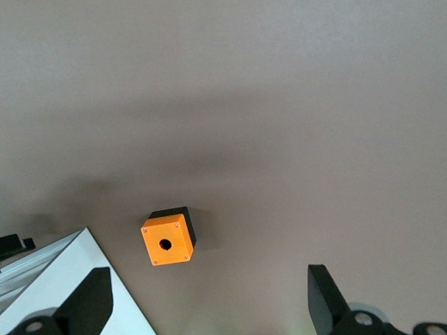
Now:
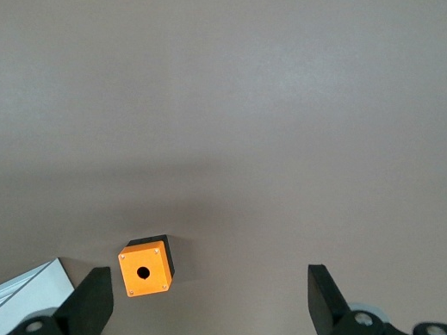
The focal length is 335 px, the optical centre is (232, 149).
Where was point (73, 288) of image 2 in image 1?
[103, 255]
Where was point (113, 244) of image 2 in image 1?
[137, 214]
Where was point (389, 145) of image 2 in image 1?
[420, 115]
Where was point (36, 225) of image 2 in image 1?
[64, 197]
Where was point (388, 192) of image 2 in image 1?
[416, 164]
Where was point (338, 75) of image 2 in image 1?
[365, 38]
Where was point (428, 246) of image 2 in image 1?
out of view
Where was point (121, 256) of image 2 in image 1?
[143, 229]
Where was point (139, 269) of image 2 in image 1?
[161, 241]
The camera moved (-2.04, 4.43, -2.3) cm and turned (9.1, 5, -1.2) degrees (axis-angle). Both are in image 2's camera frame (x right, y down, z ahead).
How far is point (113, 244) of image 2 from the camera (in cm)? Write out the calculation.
Same point in image 1: (137, 214)
Lens distortion: small
Corrected for the turn = (137, 214) rotated by (-9.1, -5, 1.2) degrees = (97, 272)
Shift in y = 272 - 244 = 28 px
Pixels from centre = 272 - 149 = 123 px
Depth = (focal length * move down - pixels from centre * move ahead) / shift = (335 * 4.43 - 123 * (-2.3)) / 28 = (1484.05 - (-282.9)) / 28 = 1766.95 / 28 = 63.1 cm
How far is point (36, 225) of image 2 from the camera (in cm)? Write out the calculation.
Same point in image 1: (64, 197)
Lens distortion: small
Corrected for the turn = (64, 197) rotated by (-9.1, -5, 1.2) degrees = (17, 253)
Shift in y = 253 - 225 = 28 px
Pixels from centre = 253 - 149 = 104 px
Depth = (focal length * move down - pixels from centre * move ahead) / shift = (335 * 4.43 - 104 * (-2.3)) / 28 = (1484.05 - (-239.2)) / 28 = 1723.25 / 28 = 61.5 cm
